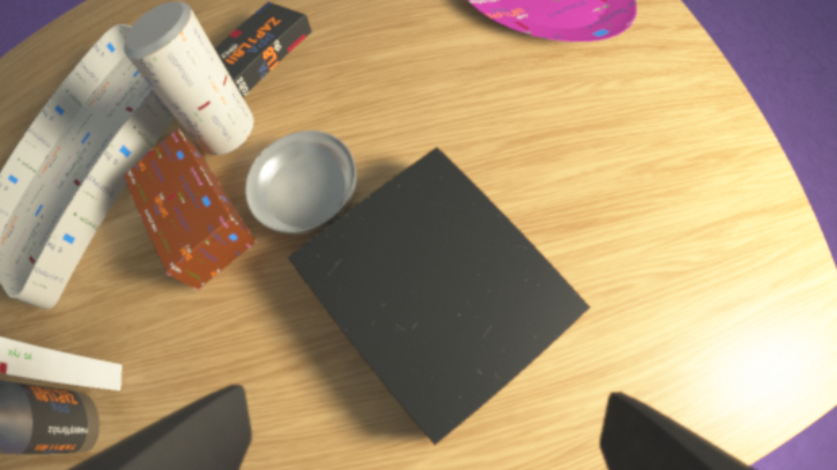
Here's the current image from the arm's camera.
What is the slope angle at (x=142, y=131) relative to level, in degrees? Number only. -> 90
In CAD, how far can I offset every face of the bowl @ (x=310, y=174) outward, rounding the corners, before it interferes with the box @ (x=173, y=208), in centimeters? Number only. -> 1
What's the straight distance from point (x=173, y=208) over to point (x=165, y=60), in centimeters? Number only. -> 10
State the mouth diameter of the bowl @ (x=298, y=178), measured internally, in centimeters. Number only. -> 8
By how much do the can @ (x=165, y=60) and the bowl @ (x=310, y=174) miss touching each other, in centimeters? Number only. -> 4
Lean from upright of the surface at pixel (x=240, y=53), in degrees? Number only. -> 90
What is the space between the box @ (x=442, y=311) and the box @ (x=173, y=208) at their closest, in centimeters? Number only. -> 4
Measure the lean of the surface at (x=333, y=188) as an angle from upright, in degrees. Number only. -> 90
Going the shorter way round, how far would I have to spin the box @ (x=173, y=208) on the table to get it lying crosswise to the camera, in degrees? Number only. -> 51
